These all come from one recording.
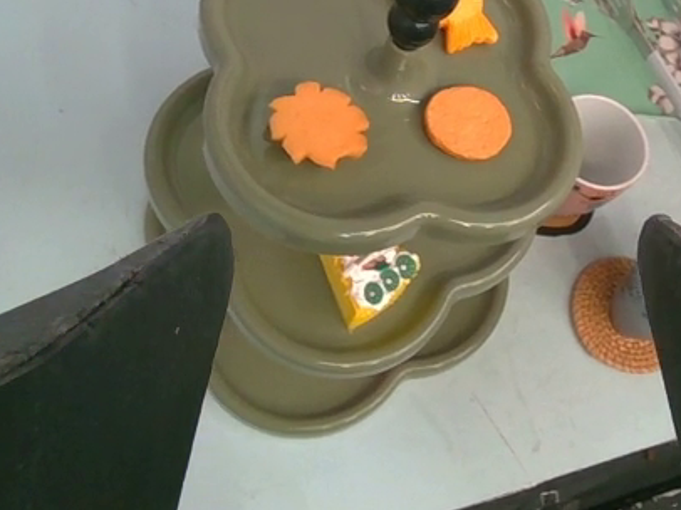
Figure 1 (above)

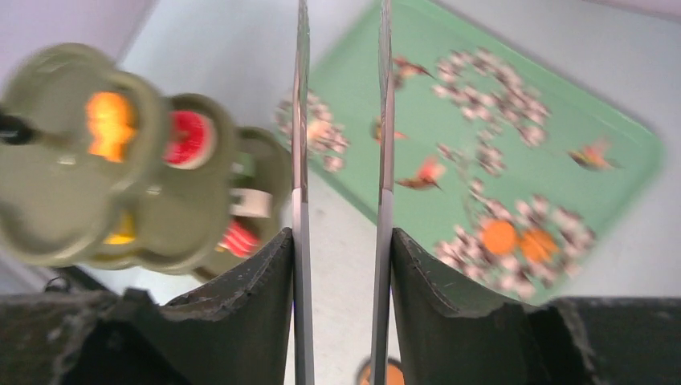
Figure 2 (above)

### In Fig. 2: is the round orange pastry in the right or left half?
Right.

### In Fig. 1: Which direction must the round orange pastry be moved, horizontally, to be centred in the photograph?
Left.

